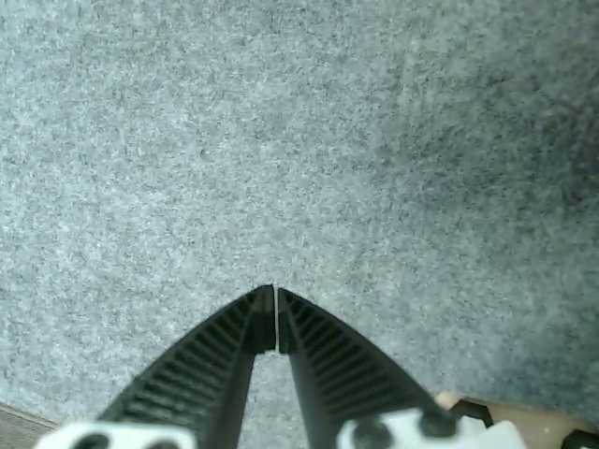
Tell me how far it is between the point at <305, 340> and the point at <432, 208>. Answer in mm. 123 millimeters
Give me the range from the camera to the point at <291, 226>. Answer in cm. 22.2 centimeters
